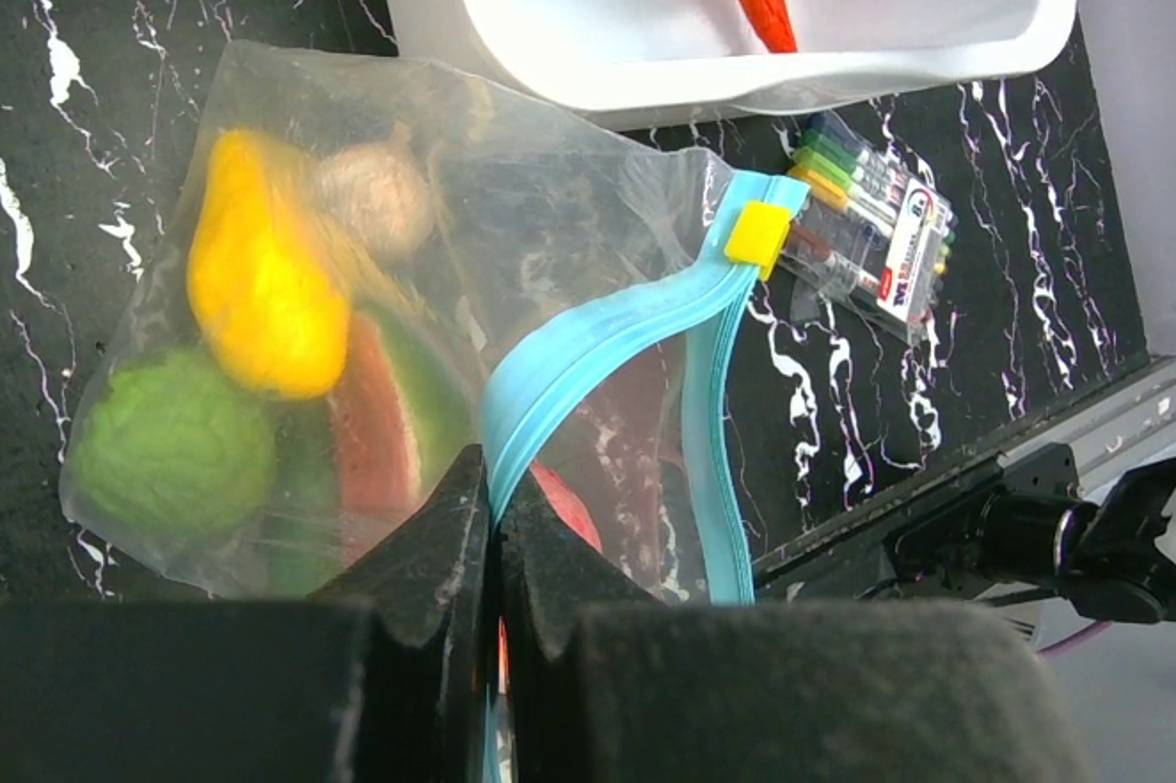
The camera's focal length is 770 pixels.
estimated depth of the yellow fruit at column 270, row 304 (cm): 27
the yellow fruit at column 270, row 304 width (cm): 5
